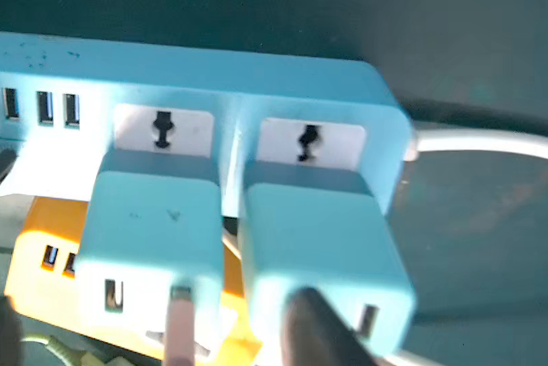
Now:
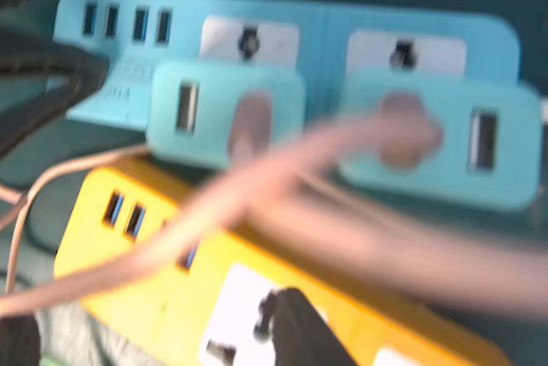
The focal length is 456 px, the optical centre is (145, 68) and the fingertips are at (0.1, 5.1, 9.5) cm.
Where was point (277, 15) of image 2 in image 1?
[191, 101]
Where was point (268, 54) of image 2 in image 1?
[183, 136]
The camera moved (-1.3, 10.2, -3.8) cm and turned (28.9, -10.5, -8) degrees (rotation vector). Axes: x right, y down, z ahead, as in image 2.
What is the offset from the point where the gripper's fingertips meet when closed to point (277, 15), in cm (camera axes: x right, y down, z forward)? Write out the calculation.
Match in image 1: (191, 101)
Lens distortion: small
Without the rotation = (191, 101) rotated by (-28.9, 10.5, 8) degrees = (273, 387)
Disparity in y = 387 - 15 = 372 px
Pixels from centre = 387 - 68 = 319 px
Depth = (focal length * move down - pixels from centre * move ahead) / disparity = (456 * 10.2 - 319 * (-3.8)) / 372 = (4651.2 - (-1212.2)) / 372 = 5863.4 / 372 = 15.8 cm
Right of the camera = (x - centre x) * depth / focal length = (277 - 145) * 15.8 / 456 = 4.6 cm
Down from the camera = (y - centre y) * depth / focal length = (15 - 68) * 15.8 / 456 = -1.8 cm
From the fingertips = (right, down, depth) - fingertips = (4.6, -1.8, 15.8) - (0.1, 5.1, 9.5) = (4.5, -6.9, 6.3) cm
Is that point where the fingertips would close? no
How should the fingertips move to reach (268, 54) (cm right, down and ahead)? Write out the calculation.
Match in image 1: (183, 136)
Lens distortion: small
Without the rotation = (183, 136) rotated by (-28.9, 10.5, 8) degrees = (260, 439)
Disparity in y = 439 - 54 = 385 px
Pixels from centre = 439 - 68 = 371 px
Depth = (focal length * move down - pixels from centre * move ahead) / disparity = (456 * 10.2 - 371 * (-3.8)) / 385 = (4651.2 - (-1409.8)) / 385 = 6061 / 385 = 15.7 cm
Right of the camera = (x - centre x) * depth / focal length = (268 - 145) * 15.7 / 456 = 4.2 cm
Down from the camera = (y - centre y) * depth / focal length = (54 - 68) * 15.7 / 456 = -0.5 cm
From the fingertips = (right, down, depth) - fingertips = (4.2, -0.5, 15.7) - (0.1, 5.1, 9.5) = (4.1, -5.6, 6.2) cm
Is that point where the fingertips would close? no
